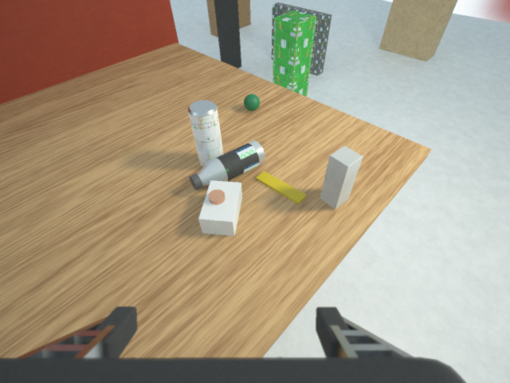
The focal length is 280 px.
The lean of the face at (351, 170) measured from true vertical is 1 degree.
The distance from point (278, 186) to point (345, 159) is 0.148 m.
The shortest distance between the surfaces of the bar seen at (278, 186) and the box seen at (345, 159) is 0.025 m.
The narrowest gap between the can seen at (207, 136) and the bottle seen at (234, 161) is 0.007 m.
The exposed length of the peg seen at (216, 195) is 0.008 m.
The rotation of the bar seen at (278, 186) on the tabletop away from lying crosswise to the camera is 41 degrees.
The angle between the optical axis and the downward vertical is 42 degrees.
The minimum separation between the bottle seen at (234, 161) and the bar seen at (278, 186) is 0.015 m.
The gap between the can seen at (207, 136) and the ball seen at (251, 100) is 0.174 m.
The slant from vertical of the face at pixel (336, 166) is 0 degrees.
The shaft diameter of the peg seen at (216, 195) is 0.028 m.
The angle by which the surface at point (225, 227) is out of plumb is 0 degrees.
